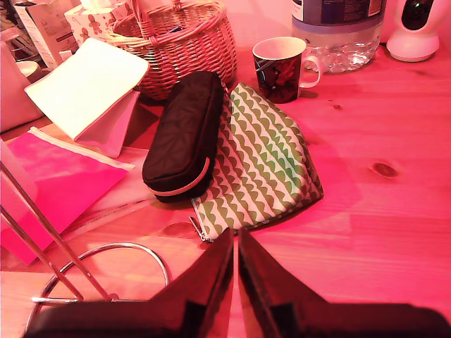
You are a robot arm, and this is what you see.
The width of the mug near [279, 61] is 9.7 cm.
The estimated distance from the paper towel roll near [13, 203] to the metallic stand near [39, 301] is 16.5 cm.
